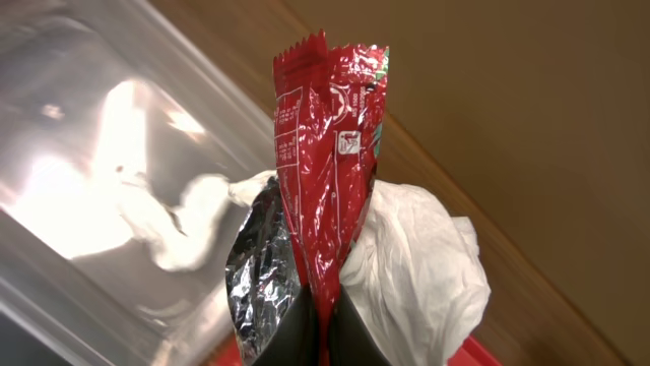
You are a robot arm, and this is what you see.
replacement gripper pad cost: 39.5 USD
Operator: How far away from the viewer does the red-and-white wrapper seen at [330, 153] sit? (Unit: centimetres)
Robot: 8.7
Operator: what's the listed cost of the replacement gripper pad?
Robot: 39.5 USD
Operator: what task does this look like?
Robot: Picking up trash
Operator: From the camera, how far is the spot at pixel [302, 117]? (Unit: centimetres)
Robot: 8.8
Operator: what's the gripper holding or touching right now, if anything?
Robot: It's holding a shiny red wrapper with white printing.
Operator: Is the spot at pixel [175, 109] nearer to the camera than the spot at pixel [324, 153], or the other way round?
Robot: spot at pixel [324, 153]
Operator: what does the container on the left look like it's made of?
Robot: It looks like clear plastic.
